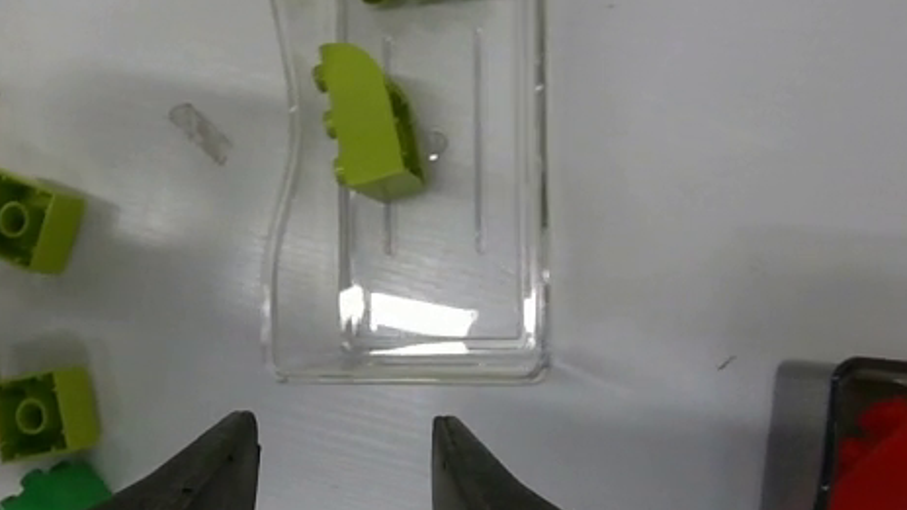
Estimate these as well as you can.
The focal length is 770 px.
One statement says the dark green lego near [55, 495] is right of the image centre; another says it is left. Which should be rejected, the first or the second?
the first
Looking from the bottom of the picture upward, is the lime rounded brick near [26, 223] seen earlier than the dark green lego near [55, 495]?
no
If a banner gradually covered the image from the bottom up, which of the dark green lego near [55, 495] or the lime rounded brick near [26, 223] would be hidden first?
the dark green lego
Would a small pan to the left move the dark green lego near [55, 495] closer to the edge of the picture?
no
